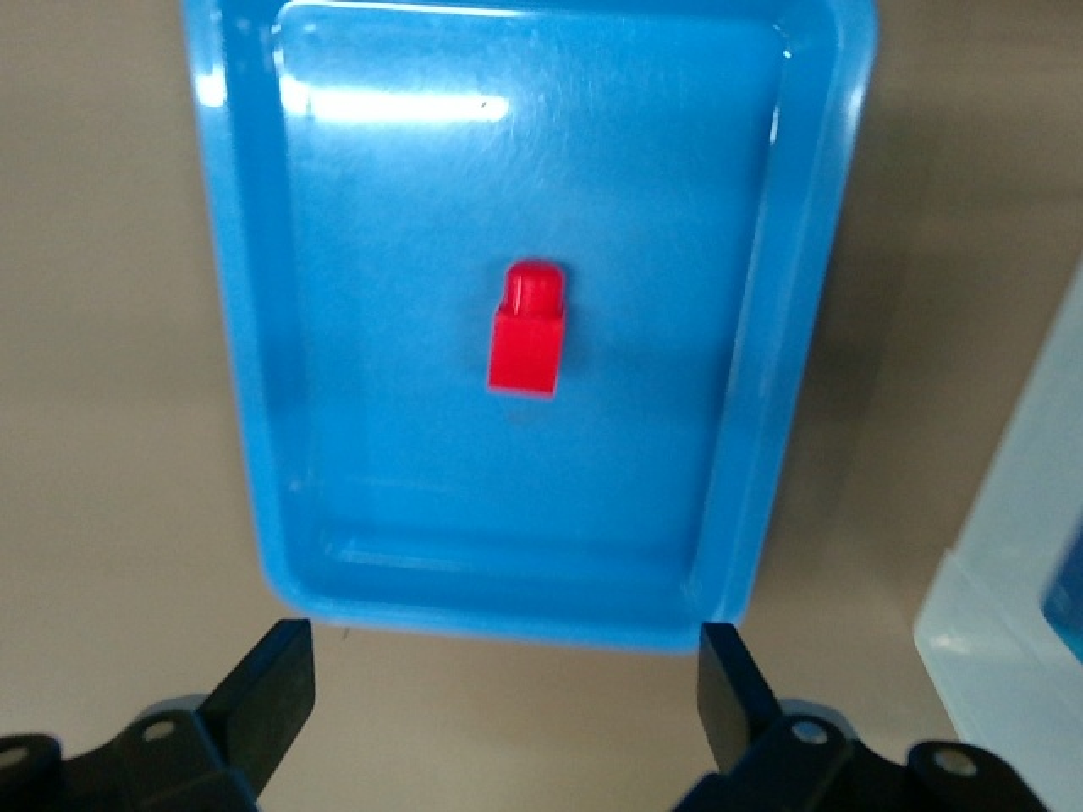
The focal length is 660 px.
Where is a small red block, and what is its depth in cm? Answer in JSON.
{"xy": [527, 330], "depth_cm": 29.3}
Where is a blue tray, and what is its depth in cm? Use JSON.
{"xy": [236, 337], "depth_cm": 30.3}
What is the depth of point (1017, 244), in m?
0.296
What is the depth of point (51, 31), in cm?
27.9
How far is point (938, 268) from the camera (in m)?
0.302
